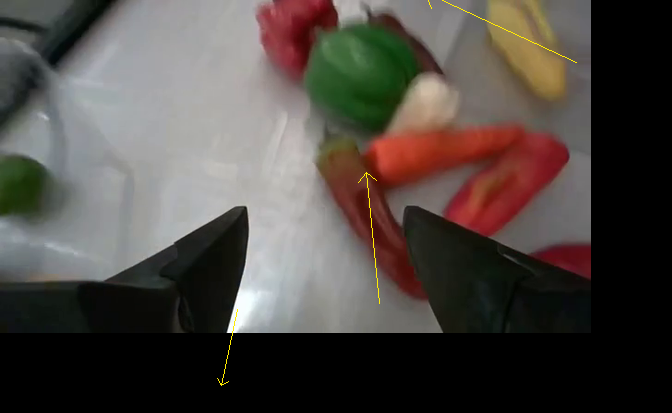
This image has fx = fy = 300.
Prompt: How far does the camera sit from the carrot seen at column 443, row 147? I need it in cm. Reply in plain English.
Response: The carrot seen at column 443, row 147 lies at roughly 22.4 centimeters from the camera.

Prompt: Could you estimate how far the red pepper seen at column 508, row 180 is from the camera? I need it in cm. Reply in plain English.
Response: Seen from the camera, the red pepper seen at column 508, row 180 lies at a depth of 20.8 centimeters.

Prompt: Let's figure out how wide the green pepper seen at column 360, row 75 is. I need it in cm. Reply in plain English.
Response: To grasp the green pepper seen at column 360, row 75, the gripper must open about 8.0 centimeters.

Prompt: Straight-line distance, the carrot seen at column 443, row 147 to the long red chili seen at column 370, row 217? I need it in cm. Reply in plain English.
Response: The 3D distance between the carrot seen at column 443, row 147 and the long red chili seen at column 370, row 217 comes to 8.1 centimeters.

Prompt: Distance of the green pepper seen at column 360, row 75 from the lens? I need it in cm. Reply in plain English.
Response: The z-distance from the camera to the green pepper seen at column 360, row 75 is 21.6 centimeters.

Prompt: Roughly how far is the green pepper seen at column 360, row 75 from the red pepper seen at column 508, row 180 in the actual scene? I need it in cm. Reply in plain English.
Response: The distance separating the green pepper seen at column 360, row 75 and the red pepper seen at column 508, row 180 is roughly 12.8 centimeters.

